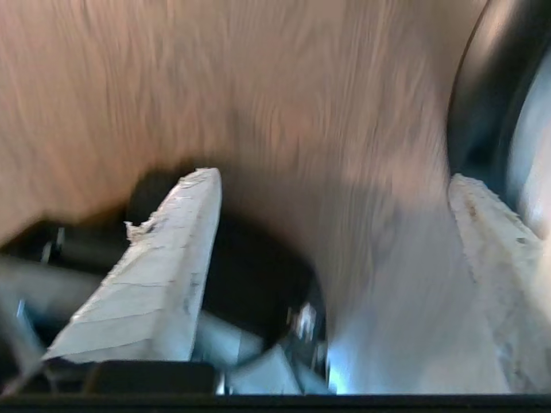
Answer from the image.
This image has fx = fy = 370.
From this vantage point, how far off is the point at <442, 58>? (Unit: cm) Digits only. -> 41.0
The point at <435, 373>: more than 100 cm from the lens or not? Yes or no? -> no
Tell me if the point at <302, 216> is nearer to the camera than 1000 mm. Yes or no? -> yes
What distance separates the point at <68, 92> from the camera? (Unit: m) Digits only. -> 0.593
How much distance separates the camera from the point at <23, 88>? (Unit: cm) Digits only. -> 61.3
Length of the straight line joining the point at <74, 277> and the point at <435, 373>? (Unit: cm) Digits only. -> 77.1
